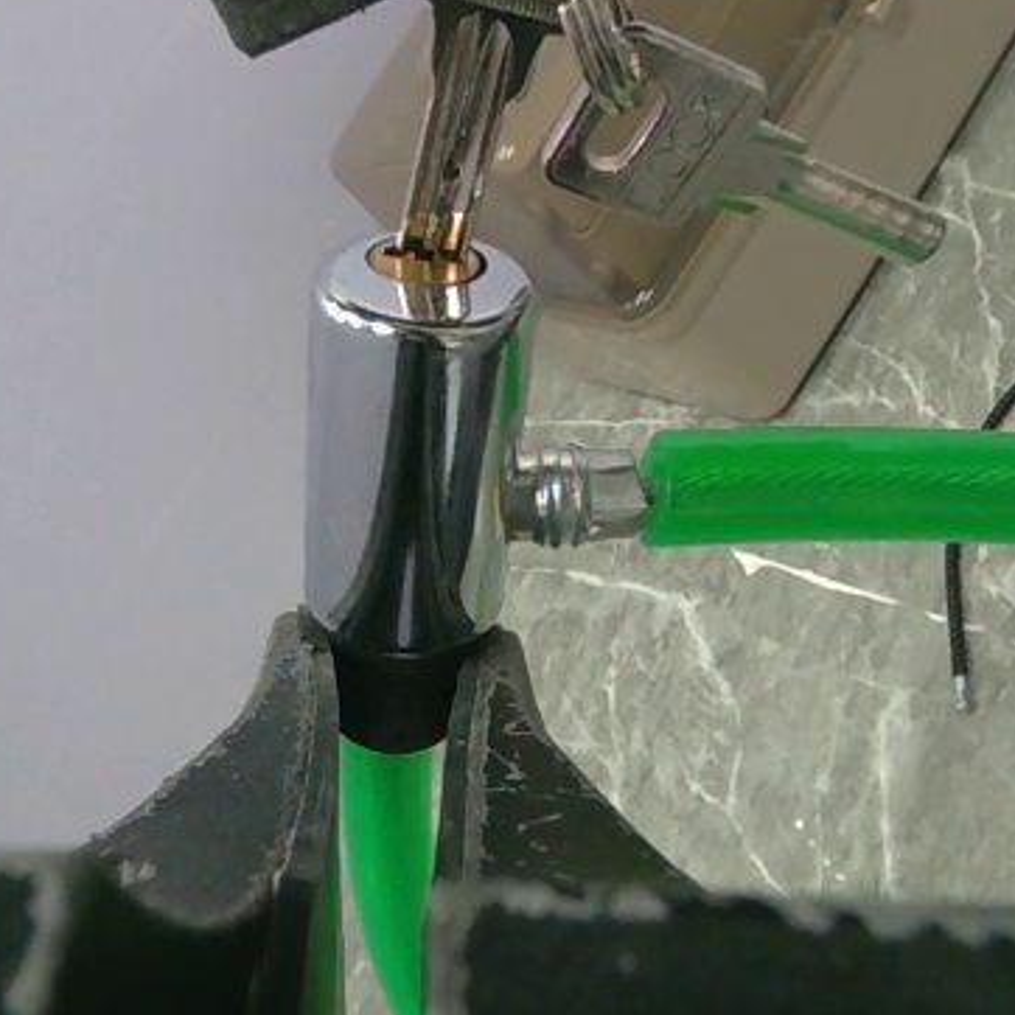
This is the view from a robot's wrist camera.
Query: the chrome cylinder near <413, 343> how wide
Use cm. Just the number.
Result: 2.0
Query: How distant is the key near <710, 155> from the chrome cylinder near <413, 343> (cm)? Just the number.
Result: 3.4
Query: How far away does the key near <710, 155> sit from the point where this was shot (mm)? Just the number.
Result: 115
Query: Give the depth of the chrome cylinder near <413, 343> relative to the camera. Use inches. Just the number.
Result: 4.3
